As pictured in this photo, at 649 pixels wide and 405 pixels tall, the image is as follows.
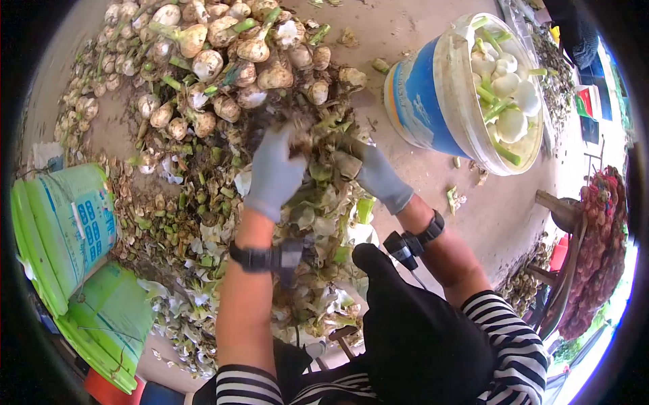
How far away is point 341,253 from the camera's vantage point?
0.407m

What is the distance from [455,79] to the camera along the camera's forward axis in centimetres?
17.6

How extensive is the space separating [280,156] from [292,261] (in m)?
0.145

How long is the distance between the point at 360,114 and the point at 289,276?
0.356 m

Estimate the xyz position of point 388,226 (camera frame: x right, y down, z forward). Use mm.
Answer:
(153, 77, 495)

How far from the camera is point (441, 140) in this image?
0.295m

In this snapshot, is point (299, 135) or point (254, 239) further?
point (299, 135)

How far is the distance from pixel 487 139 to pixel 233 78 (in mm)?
347

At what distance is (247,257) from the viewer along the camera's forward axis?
0.809 feet

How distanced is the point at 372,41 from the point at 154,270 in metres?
0.826

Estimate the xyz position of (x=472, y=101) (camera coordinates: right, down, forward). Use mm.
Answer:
(161, -104, 169)

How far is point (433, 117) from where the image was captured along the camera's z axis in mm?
266

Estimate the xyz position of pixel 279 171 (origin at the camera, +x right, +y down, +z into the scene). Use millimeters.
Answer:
(-62, -32, 269)

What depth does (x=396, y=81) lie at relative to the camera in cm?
33.5

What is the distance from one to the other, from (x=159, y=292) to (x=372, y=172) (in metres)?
0.638

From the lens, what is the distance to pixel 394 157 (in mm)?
453

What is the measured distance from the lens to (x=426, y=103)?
264mm

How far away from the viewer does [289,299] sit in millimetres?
370

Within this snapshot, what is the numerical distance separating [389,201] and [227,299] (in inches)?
10.48
